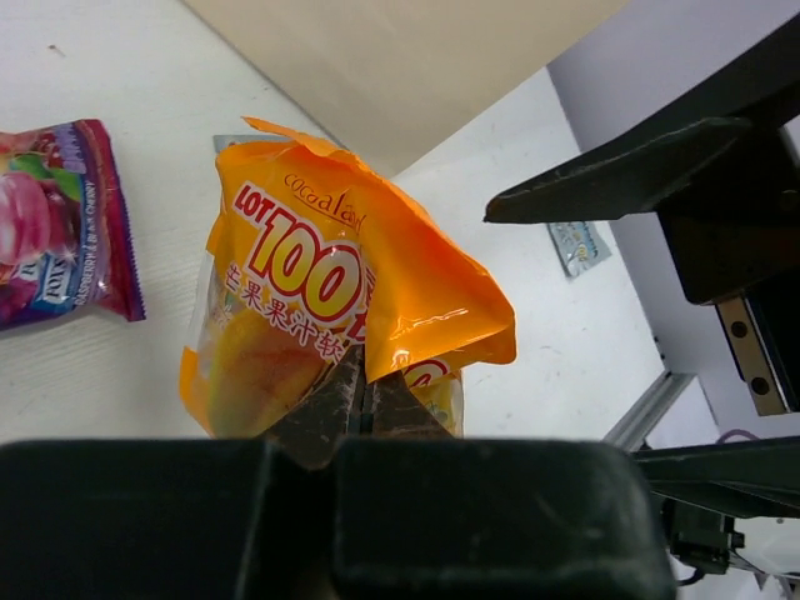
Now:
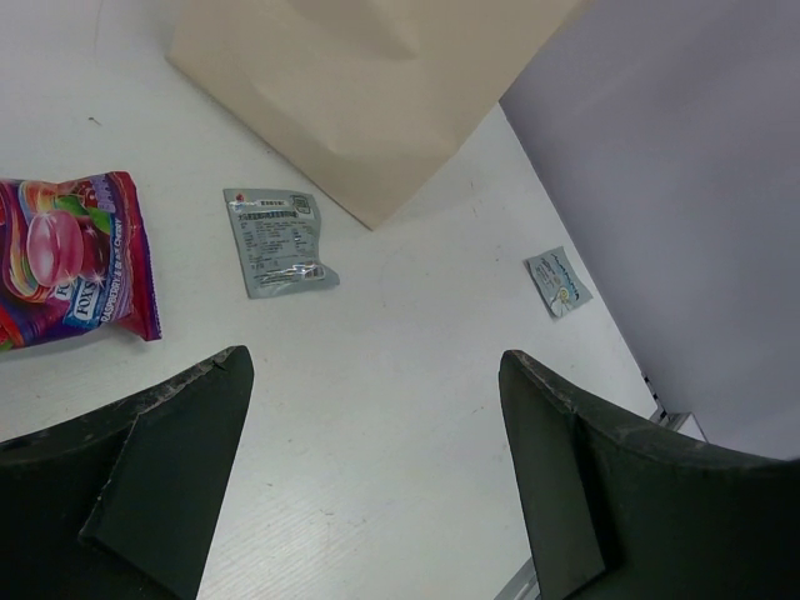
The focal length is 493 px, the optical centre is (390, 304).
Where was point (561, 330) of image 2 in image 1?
[576, 291]
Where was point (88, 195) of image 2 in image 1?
[51, 153]
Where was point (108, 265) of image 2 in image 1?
[79, 239]
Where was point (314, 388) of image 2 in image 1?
hidden
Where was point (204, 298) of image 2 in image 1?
[193, 266]
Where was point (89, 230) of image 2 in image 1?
[55, 197]
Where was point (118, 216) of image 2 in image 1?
[89, 178]
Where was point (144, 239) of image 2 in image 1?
[121, 203]
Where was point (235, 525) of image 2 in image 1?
hidden
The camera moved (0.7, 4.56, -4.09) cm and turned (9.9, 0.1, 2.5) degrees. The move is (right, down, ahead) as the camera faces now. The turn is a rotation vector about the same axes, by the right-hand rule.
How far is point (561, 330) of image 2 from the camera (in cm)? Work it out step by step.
Match in image 1: (576, 291)
Lens distortion: small
Without the rotation = (576, 291) rotated by (-9.9, -0.1, -2.5) degrees = (578, 368)
Disparity in y = 368 - 330 = 38 px
Pixels from centre = 368 - 304 = 64 px
Depth = (focal length · move down - pixels from centre · move ahead) / disparity = (493 · 4.56 - 64 · (-4.09)) / 38 = (2248.08 - (-261.76)) / 38 = 2509.84 / 38 = 66.0 cm
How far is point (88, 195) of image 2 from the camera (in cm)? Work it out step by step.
Match in image 1: (51, 153)
Lens distortion: small
Without the rotation = (51, 153) rotated by (-9.9, -0.1, -2.5) degrees = (57, 256)
Disparity in y = 256 - 195 = 61 px
Pixels from centre = 256 - 304 = -48 px
Depth = (focal length · move down - pixels from centre · move ahead) / disparity = (493 · 4.56 - (-48) · (-4.09)) / 61 = (2248.08 - 196.32) / 61 = 2051.76 / 61 = 33.6 cm
